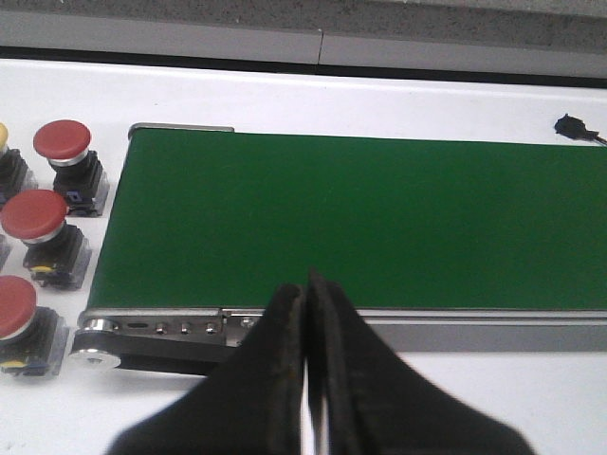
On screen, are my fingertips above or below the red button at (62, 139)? below
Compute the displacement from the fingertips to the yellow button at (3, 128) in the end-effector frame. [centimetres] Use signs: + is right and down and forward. -21.6, -0.6, +24.9
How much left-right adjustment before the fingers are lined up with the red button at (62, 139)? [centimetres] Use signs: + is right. -17.2
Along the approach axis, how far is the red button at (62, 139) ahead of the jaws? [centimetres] 24.3
